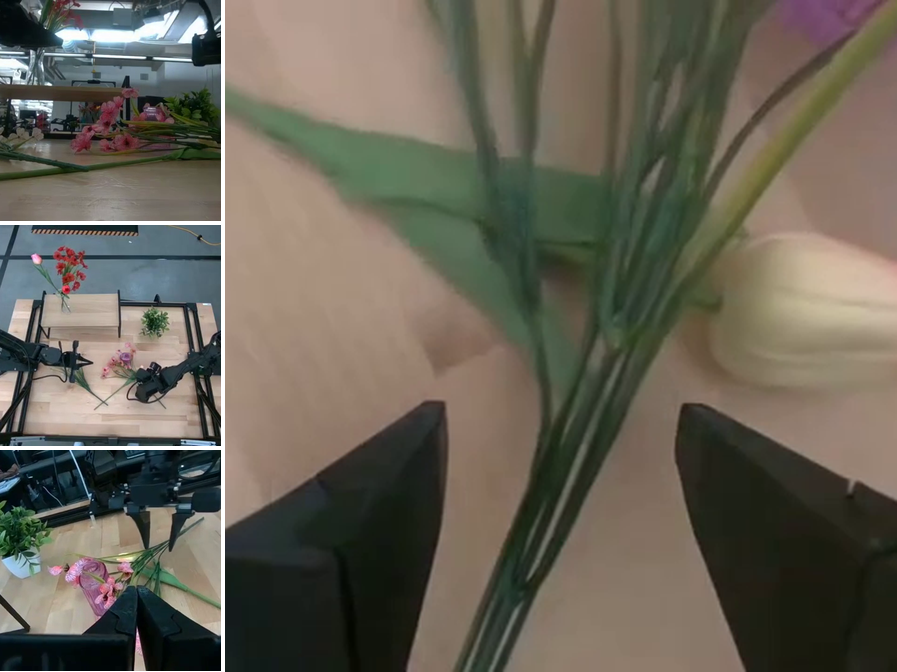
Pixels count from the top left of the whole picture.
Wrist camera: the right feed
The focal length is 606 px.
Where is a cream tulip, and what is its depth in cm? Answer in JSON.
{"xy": [832, 307], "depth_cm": 11.7}
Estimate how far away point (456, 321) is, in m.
0.136
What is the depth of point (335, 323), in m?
0.135
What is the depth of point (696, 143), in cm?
13.0
